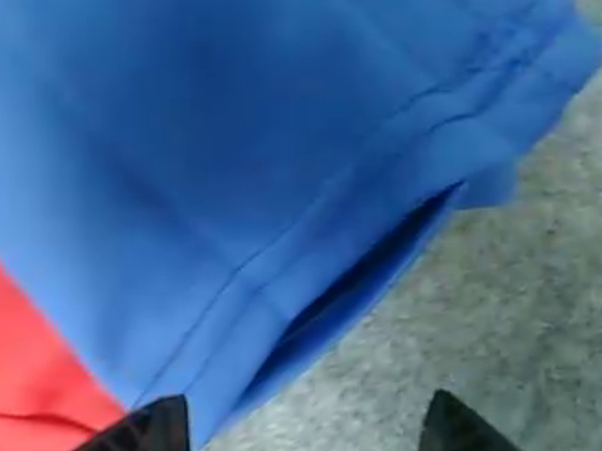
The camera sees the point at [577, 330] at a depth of 9 inches.
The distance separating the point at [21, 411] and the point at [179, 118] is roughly 4 inches.
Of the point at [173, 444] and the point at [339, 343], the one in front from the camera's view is the point at [173, 444].
